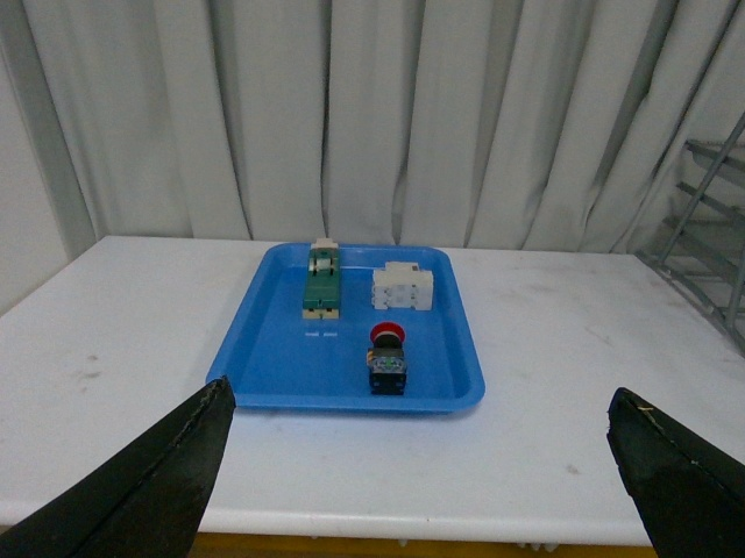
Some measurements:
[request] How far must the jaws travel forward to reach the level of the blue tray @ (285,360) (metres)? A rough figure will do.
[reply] approx. 0.32 metres
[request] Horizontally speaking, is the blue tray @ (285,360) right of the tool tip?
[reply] no
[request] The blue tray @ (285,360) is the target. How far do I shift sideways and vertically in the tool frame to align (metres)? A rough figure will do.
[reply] left by 0.10 metres and down by 0.26 metres
